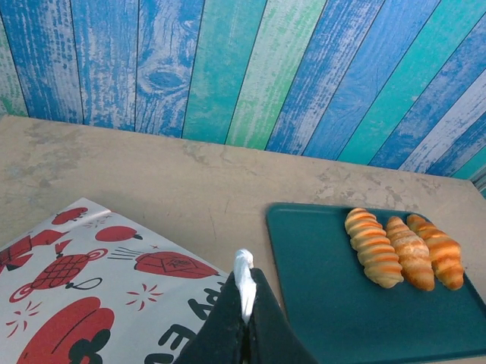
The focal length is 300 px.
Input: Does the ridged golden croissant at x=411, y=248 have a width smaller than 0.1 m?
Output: yes
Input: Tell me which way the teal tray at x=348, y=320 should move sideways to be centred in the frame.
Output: left
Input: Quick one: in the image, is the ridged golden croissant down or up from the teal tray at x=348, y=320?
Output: up
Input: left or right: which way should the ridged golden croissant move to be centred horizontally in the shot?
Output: left
